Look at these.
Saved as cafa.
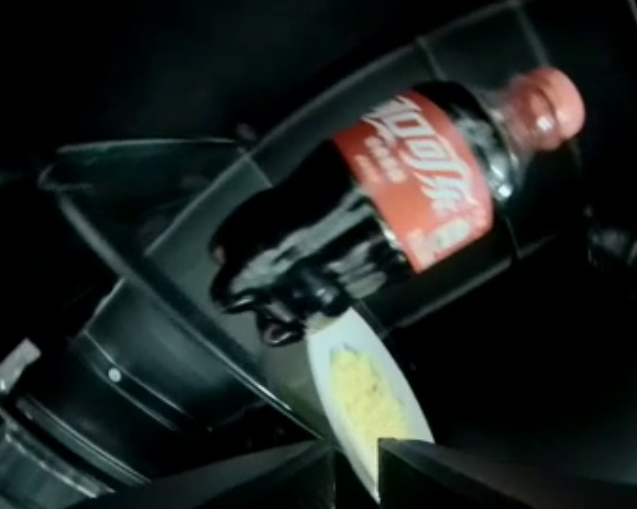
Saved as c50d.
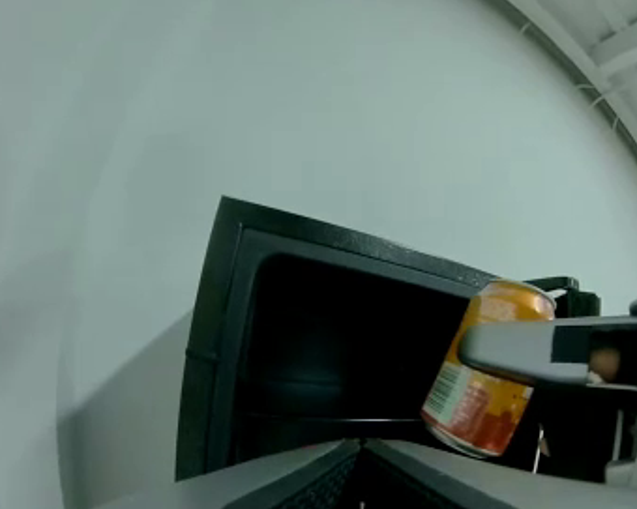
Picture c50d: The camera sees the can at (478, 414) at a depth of 138 millimeters.
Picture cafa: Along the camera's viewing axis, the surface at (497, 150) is 82 millimeters out.
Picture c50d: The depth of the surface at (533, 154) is 918 millimeters.
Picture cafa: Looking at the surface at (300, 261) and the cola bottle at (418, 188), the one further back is the surface at (300, 261).
